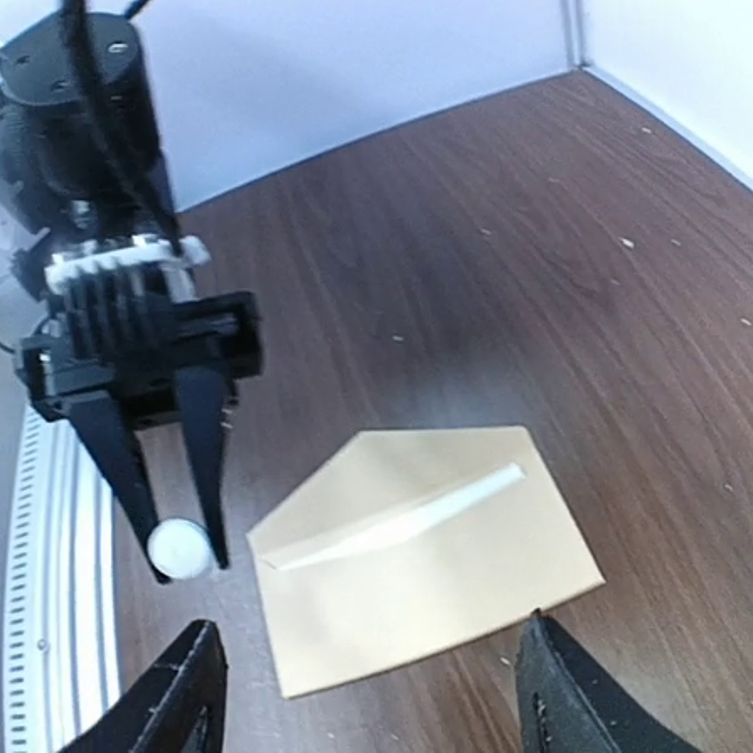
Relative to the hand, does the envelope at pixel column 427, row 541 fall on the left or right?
right
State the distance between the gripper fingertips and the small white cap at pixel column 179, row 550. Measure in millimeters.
approximately 96 mm
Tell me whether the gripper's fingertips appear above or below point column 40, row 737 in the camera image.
above
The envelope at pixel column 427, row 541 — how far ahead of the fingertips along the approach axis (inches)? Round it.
approximately 9 in
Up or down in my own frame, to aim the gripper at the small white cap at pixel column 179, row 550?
down
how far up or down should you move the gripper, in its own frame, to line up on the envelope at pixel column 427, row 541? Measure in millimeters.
down by 184 mm
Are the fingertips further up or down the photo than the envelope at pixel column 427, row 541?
down
